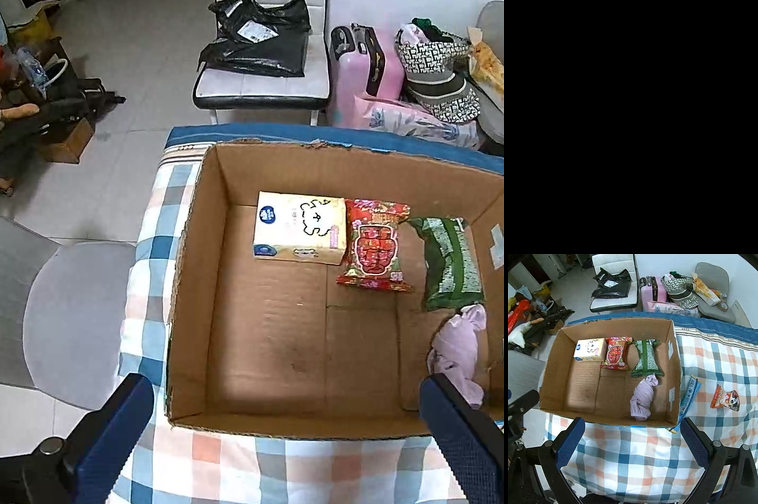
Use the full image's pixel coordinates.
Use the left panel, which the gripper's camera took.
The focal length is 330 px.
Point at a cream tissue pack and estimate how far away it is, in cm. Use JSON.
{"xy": [300, 236], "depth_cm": 32.4}
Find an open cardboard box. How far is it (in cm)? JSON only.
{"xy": [196, 258], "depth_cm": 28.6}
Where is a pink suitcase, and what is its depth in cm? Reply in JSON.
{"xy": [363, 70], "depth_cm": 88.6}
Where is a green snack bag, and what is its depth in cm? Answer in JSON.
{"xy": [449, 263], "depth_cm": 31.6}
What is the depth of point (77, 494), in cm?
5.5
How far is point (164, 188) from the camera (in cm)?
40.5
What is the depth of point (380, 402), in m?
0.314
